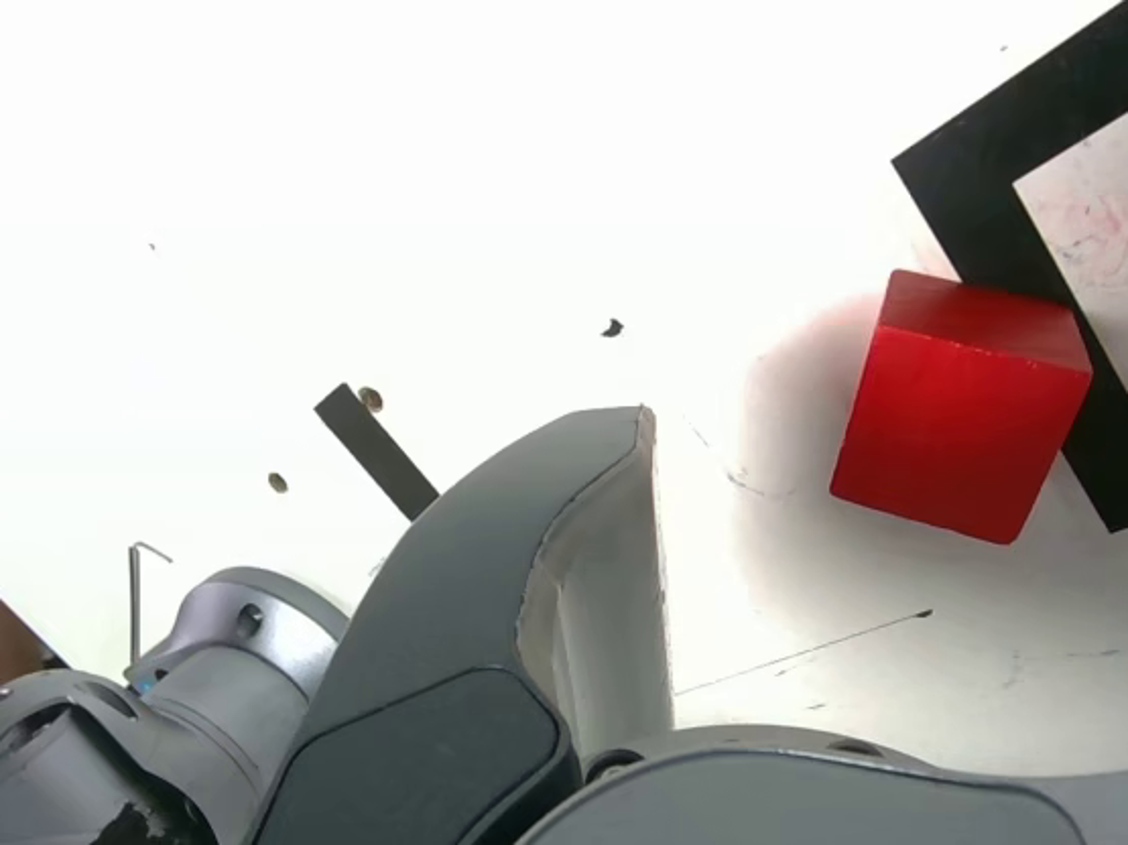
[request] Find the true width of the red cube at column 978, row 374. Roughly is fine.
[reply] 0.04 meters.
[request] Which is closest to the camera between the red cube at column 978, row 374 and the thin black strip at column 346, row 415?
[reply] The red cube.
[request] What's the spatial distance between the thin black strip at column 346, row 415 and the red cube at column 978, row 374? Roughly is fine.
[reply] 0.20 meters.
